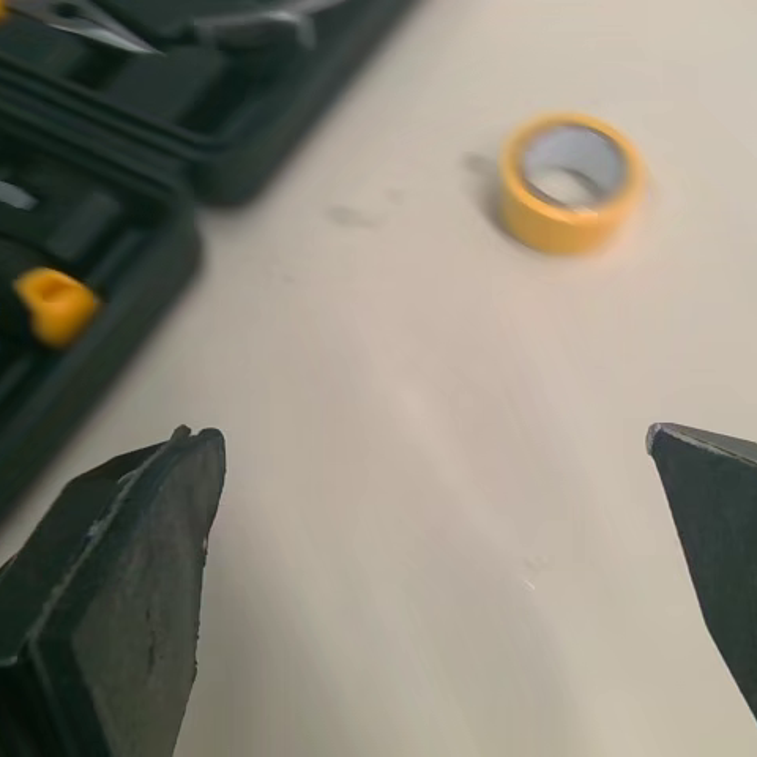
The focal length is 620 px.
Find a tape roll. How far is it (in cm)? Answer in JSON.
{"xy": [573, 172], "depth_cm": 21.7}
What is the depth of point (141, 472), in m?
0.074
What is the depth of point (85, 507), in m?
0.067
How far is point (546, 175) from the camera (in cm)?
21.6
